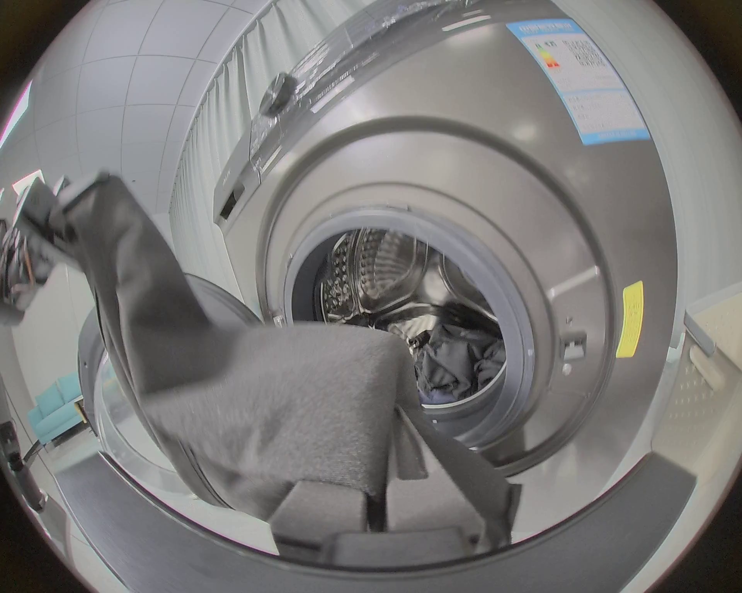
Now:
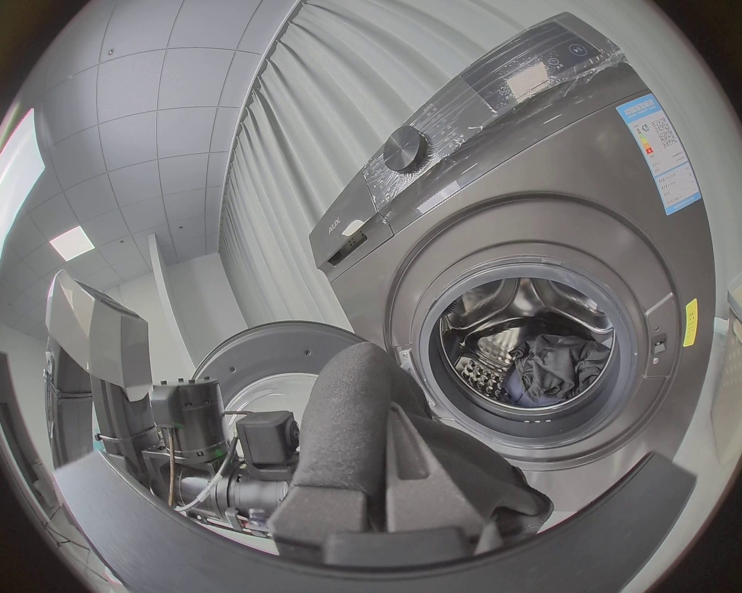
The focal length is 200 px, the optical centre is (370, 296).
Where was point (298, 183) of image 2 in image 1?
hidden
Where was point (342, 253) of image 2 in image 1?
[229, 205]
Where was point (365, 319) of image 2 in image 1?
[247, 280]
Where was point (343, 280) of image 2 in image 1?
[230, 235]
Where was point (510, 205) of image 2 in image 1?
[360, 138]
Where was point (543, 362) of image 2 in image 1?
[435, 354]
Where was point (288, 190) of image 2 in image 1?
hidden
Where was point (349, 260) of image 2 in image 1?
[233, 213]
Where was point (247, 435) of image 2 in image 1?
moved
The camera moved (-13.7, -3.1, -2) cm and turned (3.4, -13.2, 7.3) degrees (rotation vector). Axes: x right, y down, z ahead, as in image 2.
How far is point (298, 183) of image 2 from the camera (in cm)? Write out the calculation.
Match in image 1: hidden, so can't triangulate
Depth ≈ 115.7 cm
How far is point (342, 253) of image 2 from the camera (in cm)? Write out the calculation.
Match in image 1: (229, 205)
Lens distortion: too large to triangulate
Depth ≈ 36.2 cm
